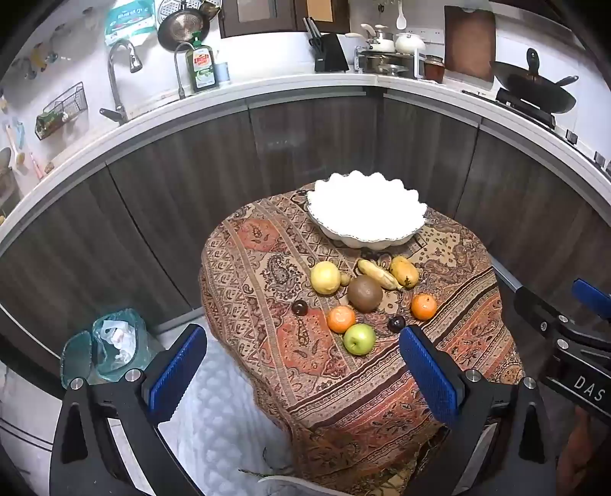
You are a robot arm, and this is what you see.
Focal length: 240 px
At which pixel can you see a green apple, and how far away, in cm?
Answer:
(x=359, y=339), 32.0 cm
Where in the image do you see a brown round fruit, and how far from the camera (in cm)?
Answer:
(x=364, y=293), 37.5 cm
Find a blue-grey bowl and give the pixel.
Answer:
I can't see the blue-grey bowl here.
